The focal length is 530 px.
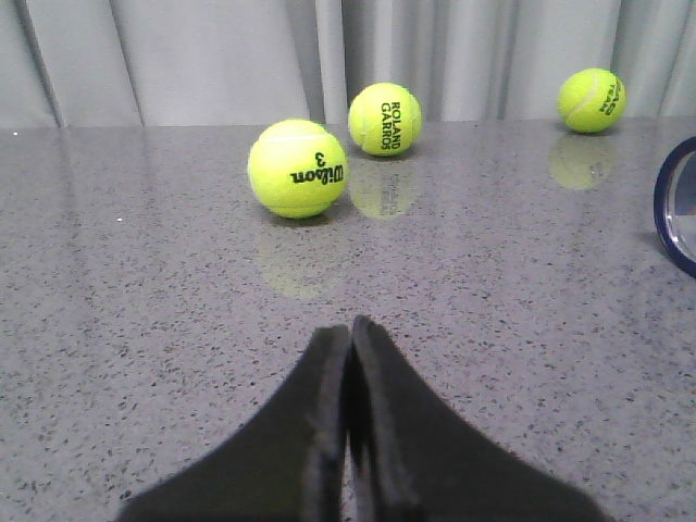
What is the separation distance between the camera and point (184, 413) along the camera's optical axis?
0.211 meters

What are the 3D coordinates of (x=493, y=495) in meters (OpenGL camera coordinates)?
(0.016, -0.029, -0.061)

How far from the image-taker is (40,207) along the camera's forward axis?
408 millimetres

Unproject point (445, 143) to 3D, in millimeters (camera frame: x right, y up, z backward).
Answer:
(101, 98, -558)

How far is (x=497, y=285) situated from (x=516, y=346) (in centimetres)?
5.4

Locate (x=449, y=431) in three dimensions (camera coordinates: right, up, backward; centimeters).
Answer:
(1.4, -2.7, -7.5)

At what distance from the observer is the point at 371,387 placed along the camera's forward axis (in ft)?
0.294

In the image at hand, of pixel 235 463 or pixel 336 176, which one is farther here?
pixel 336 176

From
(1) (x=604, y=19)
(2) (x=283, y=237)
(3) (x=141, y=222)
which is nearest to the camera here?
(2) (x=283, y=237)

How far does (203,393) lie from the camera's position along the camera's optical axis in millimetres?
221

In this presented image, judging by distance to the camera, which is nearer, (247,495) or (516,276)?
(247,495)

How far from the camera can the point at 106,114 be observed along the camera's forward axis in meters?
0.624

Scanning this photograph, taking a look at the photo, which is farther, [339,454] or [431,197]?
[431,197]

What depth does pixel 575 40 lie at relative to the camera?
61.4 centimetres

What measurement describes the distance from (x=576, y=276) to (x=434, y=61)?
0.406m

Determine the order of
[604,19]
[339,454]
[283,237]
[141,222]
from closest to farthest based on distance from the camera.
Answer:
[339,454], [283,237], [141,222], [604,19]

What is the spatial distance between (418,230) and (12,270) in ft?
0.826

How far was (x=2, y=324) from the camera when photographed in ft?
0.882

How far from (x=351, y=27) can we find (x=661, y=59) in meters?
0.359

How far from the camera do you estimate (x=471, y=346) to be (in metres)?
0.246

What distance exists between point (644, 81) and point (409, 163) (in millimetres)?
342

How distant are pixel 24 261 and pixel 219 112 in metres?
0.345

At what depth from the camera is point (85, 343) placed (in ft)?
0.832
